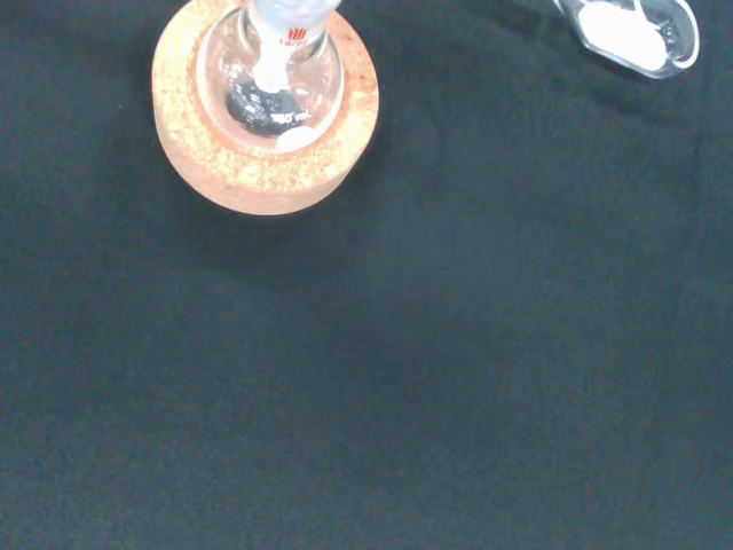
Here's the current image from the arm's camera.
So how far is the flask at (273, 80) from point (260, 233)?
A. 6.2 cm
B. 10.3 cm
A

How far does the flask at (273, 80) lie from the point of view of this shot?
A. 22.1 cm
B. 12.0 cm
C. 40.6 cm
A

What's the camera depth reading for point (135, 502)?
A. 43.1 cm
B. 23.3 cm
B

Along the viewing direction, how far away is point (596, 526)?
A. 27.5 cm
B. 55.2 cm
A

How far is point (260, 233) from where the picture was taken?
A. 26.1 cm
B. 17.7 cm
A

